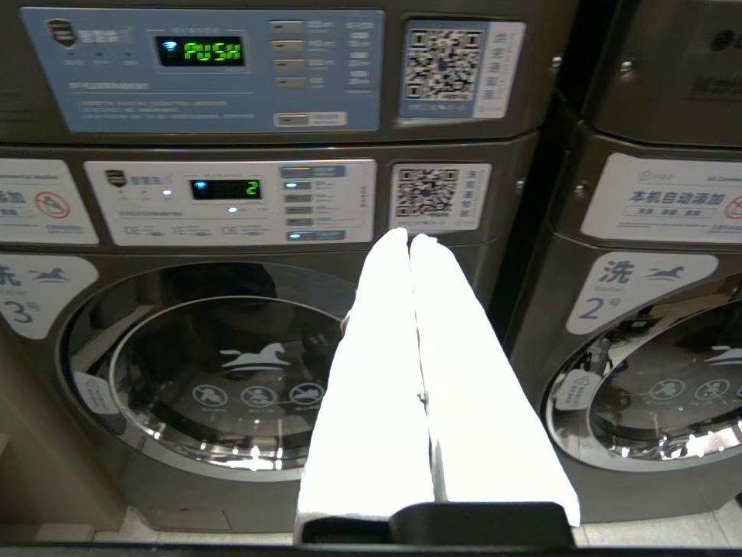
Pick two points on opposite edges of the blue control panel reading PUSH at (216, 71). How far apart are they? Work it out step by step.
Physical size ≈ 27.9 cm
Edge pixels: (44, 69), (380, 73)
Size in the image = √((380 − 44)² + (73 − 69)²) = 336 px
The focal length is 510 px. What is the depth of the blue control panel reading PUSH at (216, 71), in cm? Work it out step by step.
Distance = focal length × physical size / size in the image = 510 × 27.9 / 336 = 42.3 cm
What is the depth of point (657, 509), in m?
1.156
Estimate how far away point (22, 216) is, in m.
0.522
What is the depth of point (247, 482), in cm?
96.3
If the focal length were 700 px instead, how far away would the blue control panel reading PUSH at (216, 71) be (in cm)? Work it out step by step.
Distance = focal length × physical size / size in the image = 700 × 27.9 / 336 = 58.1 cm
